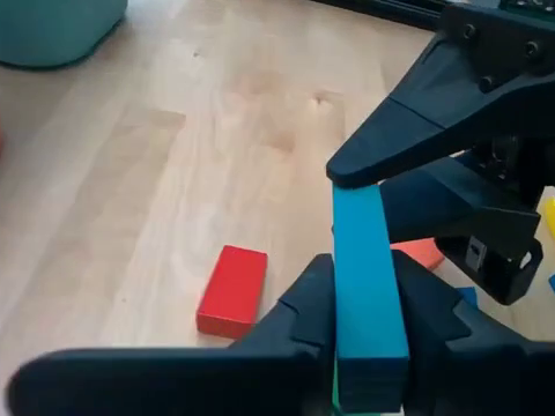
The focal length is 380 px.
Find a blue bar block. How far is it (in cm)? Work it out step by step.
Pixel: (368, 290)
Endpoints: (335, 300), (398, 300)
Size in pixels = 398 - 335 = 63 px
True size ~ 1.4 cm
Distance = focal length * true size / size in pixels = 380 * 1.4 / 63 = 8.4 cm
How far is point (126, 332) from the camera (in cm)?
20.1
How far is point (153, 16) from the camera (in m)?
0.397
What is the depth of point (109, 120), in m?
0.292
